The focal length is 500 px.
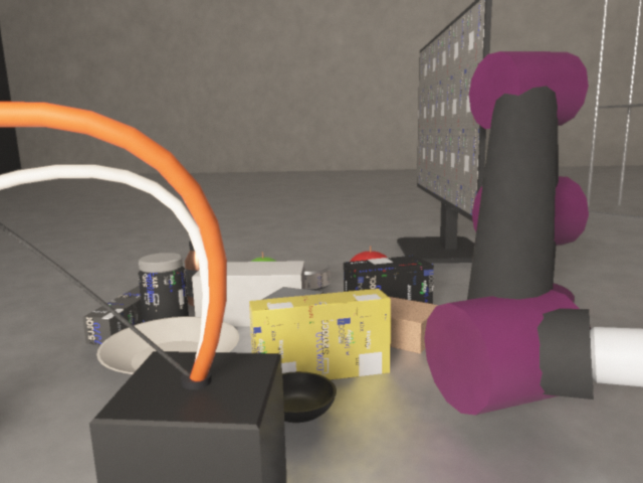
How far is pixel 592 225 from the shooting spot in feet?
4.534

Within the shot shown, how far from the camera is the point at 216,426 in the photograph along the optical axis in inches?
11.01

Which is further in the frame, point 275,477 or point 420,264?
point 420,264

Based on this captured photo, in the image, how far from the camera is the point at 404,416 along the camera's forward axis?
19.34 inches

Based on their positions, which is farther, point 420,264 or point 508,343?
point 420,264

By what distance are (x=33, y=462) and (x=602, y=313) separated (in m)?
0.745

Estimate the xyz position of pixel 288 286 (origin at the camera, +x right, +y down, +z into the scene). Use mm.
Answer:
(-47, 64, 703)

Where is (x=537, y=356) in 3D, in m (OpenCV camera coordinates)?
(0.182, 0.098, 0.436)

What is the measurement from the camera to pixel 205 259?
0.300m

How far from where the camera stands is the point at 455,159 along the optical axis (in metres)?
0.971

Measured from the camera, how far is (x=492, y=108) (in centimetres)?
69.8

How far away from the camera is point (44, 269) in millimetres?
1061

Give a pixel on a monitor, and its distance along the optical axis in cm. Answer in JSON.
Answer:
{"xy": [450, 132], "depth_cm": 100.6}

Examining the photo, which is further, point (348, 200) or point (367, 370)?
point (348, 200)

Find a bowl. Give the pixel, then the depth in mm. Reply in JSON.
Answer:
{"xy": [306, 395], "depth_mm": 518}

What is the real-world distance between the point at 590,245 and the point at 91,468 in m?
1.119

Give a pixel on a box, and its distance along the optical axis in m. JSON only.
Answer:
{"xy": [326, 332], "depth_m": 0.548}

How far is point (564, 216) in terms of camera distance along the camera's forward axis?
0.692 m

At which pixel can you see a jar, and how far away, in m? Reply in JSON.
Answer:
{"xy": [163, 287], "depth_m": 0.691}

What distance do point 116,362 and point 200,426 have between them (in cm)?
34.9

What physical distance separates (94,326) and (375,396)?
1.278 feet
